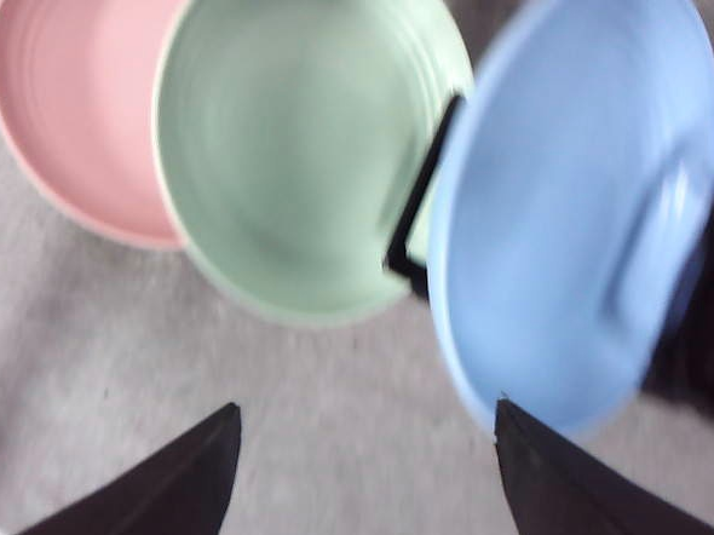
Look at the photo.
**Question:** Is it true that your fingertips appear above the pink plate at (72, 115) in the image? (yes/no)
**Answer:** No.

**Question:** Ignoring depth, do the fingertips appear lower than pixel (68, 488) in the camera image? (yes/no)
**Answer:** No.

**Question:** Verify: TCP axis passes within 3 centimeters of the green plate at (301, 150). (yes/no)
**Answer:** No.

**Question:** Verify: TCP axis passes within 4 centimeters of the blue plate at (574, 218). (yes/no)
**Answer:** No.

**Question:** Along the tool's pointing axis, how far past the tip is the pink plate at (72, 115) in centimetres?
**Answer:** 25.9 centimeters.

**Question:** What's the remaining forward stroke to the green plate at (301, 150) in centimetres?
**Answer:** 21.3 centimeters.

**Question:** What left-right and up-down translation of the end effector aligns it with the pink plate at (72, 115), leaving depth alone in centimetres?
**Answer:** 18.5 centimeters to the left / 4.9 centimeters up.

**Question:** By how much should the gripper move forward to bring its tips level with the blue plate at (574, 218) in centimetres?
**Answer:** 15.5 centimeters.

